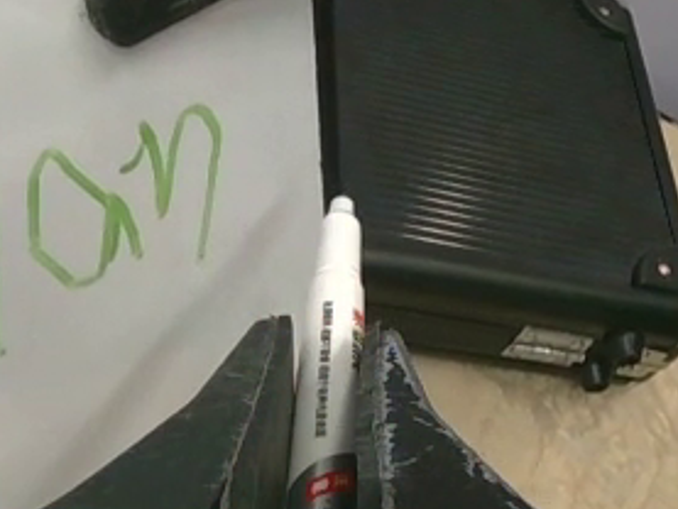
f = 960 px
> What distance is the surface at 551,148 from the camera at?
Approx. 41.3 cm.
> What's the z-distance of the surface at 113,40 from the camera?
Approx. 17.8 cm.
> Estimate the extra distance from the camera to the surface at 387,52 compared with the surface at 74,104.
Approx. 22.8 cm.
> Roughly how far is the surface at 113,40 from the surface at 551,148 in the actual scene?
Approx. 27.1 cm.
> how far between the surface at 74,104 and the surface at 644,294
Approx. 26.8 cm.
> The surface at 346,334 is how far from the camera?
Approx. 14.7 cm.
